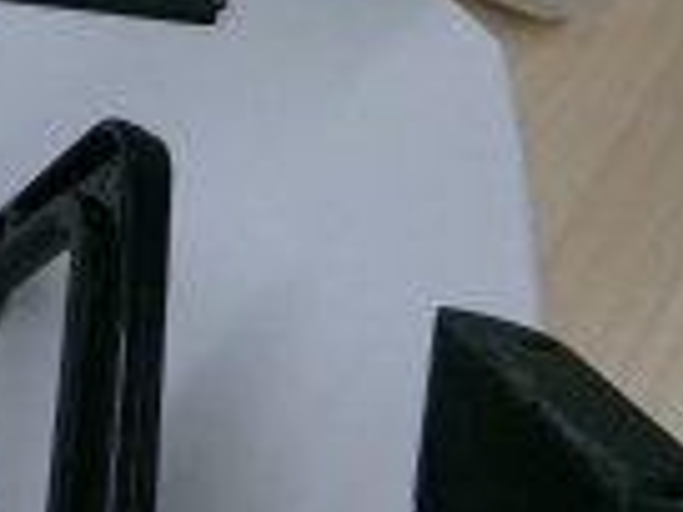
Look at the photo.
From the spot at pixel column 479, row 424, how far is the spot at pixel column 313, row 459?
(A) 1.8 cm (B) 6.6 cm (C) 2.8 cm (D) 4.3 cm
(B) 6.6 cm
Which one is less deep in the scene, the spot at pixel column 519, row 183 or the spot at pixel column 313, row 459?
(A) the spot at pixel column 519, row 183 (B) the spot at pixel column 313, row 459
(B) the spot at pixel column 313, row 459
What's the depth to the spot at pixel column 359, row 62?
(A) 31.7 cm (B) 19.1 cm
(B) 19.1 cm
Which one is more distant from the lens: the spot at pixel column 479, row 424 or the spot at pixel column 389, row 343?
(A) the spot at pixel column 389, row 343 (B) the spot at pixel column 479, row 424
(A) the spot at pixel column 389, row 343
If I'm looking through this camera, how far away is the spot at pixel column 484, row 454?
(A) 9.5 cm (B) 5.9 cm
(A) 9.5 cm
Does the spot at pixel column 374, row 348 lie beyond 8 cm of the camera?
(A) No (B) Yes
(B) Yes
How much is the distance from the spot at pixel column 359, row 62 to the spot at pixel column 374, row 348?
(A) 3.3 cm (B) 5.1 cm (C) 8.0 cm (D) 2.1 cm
(B) 5.1 cm
